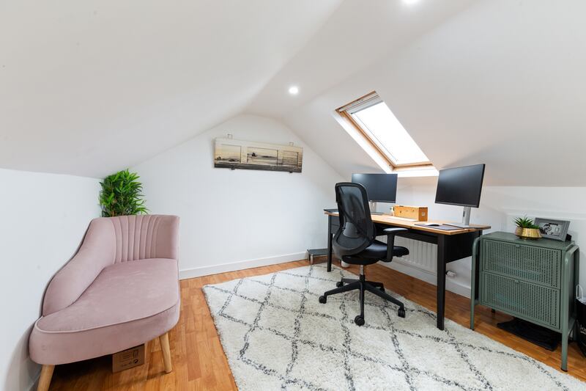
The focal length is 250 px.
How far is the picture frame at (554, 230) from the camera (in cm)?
190.9
